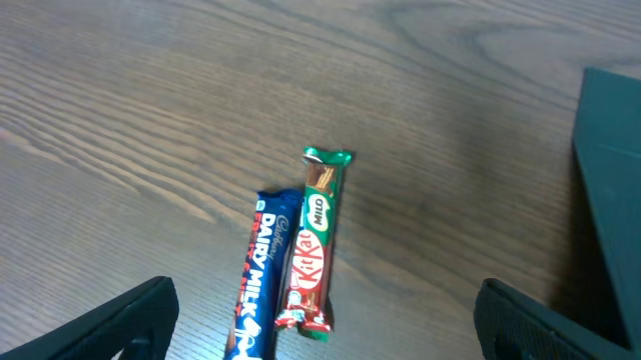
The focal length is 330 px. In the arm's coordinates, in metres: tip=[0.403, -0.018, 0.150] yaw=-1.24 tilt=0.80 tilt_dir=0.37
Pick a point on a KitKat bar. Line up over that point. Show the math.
KitKat bar: at (301, 314)
Where the gripper would land: (328, 295)
Gap right in the image ≈ -0.018 m
Gap up in the image ≈ -0.013 m
Image right, in the arm's axes = (cos(yaw), sin(yaw)) = (cos(-1.24), sin(-1.24)) = (0.325, -0.946)
Image up, in the arm's axes = (-sin(yaw), cos(yaw)) = (0.946, 0.325)
Move = gap right × image right + gap up × image up = -0.018 × (0.325, -0.946) + (-0.013) × (0.946, 0.325) = (-0.018, 0.013) m
New position = tip + move = (0.403, -0.018) + (-0.018, 0.013) = (0.385, -0.005) m
Length of the move = √((-0.018)² + 0.013²) = 0.022 m
Lined up already (within 0.02 m)? 0.022 ≥ 0.02, so no
